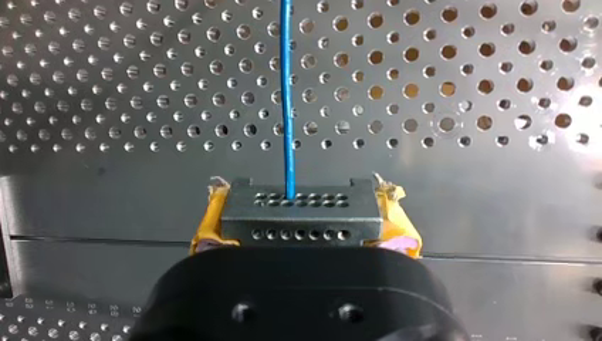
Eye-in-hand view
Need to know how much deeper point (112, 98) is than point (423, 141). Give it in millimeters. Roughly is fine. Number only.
46
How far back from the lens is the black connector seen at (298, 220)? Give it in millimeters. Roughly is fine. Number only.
112
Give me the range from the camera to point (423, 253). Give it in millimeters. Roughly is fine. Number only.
284
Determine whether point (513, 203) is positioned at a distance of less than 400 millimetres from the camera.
yes
